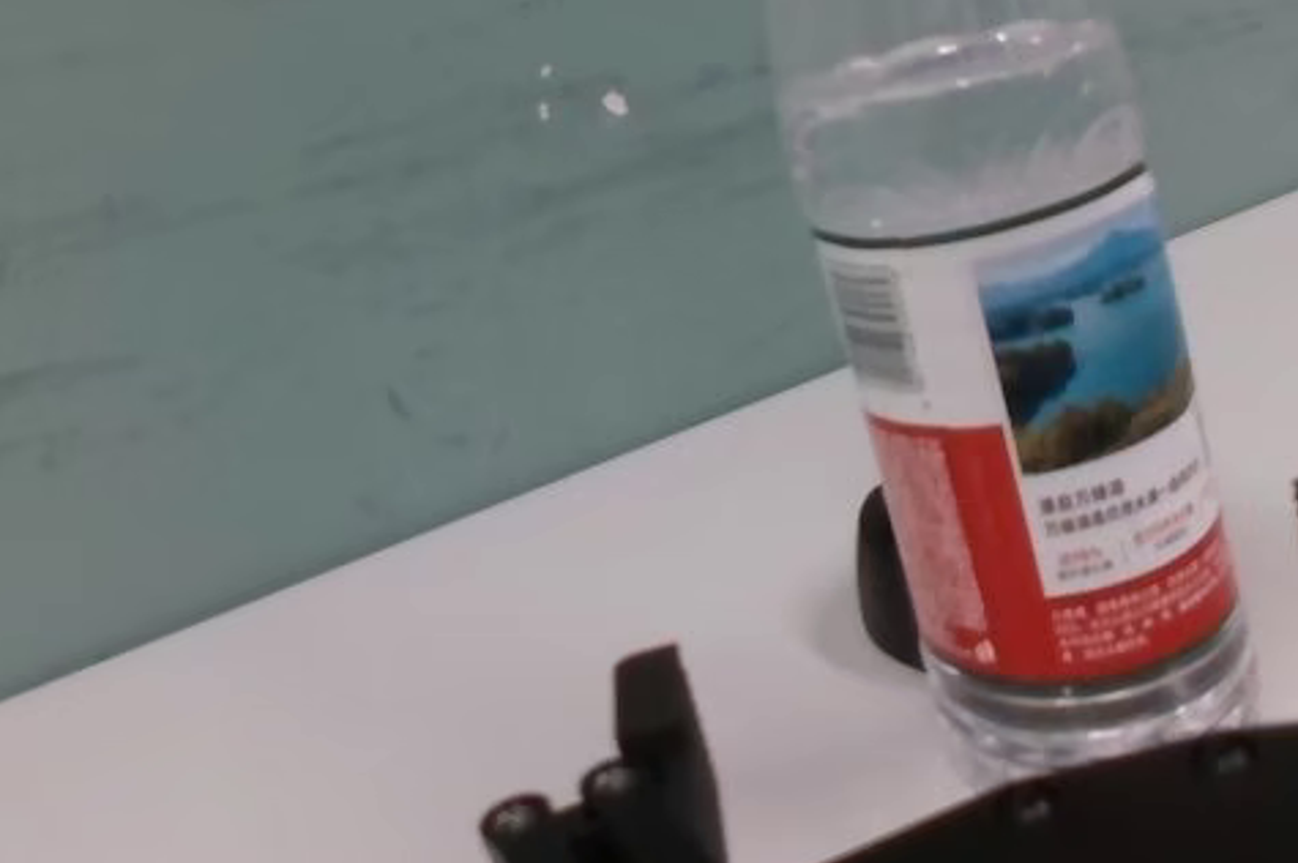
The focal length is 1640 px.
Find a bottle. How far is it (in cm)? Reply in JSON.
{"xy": [996, 230], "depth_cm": 28.2}
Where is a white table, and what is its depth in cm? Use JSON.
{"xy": [364, 722], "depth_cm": 45.0}
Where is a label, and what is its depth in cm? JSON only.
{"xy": [1042, 460], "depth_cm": 29.2}
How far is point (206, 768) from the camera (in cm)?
44.9
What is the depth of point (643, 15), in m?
0.58
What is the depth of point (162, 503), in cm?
54.2
